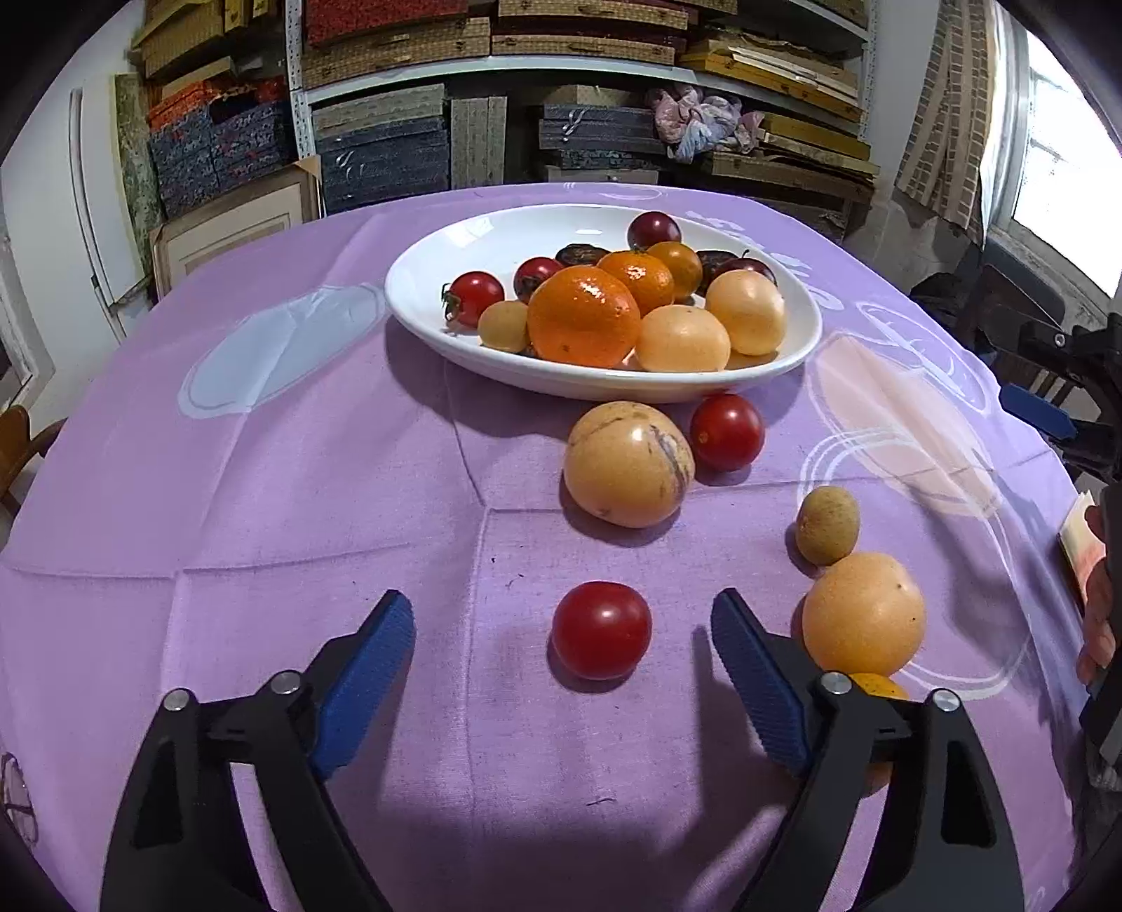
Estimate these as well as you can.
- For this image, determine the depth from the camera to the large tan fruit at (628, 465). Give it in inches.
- Somewhere near 5.2 inches.
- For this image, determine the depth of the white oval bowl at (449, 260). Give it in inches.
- Somewhere near 10.1 inches.
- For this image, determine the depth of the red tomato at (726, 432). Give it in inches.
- Somewhere near 6.0 inches.
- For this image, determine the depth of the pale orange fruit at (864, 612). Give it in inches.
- Somewhere near 3.9 inches.
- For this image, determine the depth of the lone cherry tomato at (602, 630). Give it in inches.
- Somewhere near 4.0 inches.
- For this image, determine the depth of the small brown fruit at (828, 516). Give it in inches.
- Somewhere near 5.1 inches.
